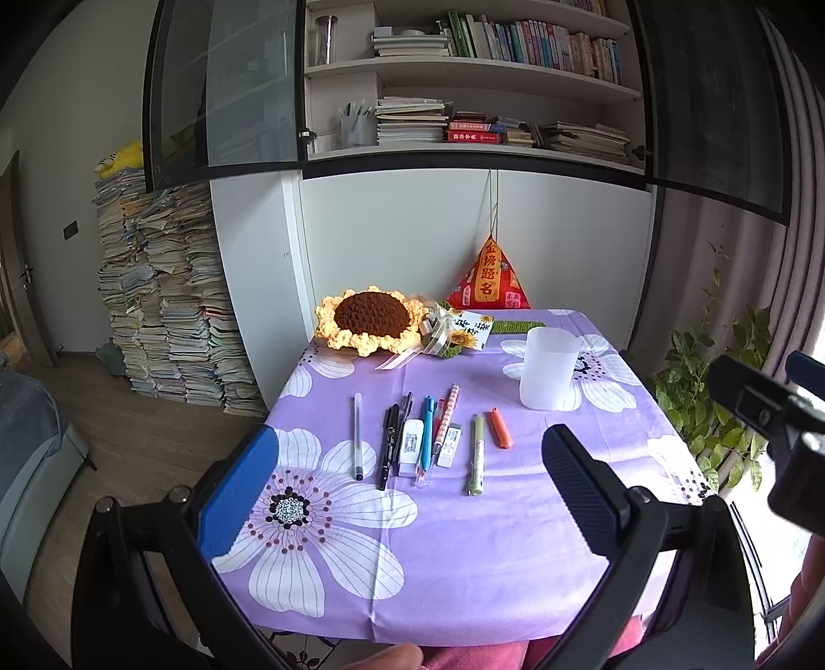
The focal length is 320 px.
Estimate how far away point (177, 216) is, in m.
0.76
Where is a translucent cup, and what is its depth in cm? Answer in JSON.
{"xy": [551, 354], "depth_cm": 35.8}
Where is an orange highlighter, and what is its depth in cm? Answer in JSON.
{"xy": [499, 426], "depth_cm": 37.1}
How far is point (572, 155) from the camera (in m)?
0.69
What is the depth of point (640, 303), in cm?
88.6
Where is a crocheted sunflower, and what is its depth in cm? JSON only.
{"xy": [370, 319], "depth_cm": 51.7}
